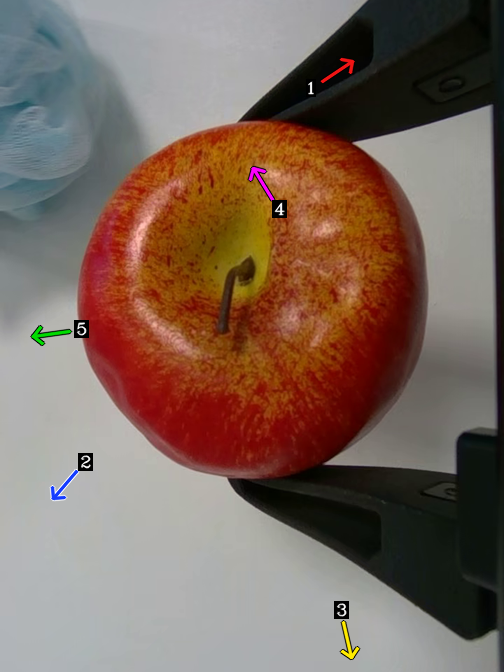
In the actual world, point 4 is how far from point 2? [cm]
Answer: 19.4
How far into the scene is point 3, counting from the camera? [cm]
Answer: 17.3
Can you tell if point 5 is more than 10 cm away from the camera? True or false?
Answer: True
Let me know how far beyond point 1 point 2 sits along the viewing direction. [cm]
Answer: 12.9
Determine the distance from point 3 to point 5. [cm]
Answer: 20.3
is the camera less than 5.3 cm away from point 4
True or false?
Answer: False
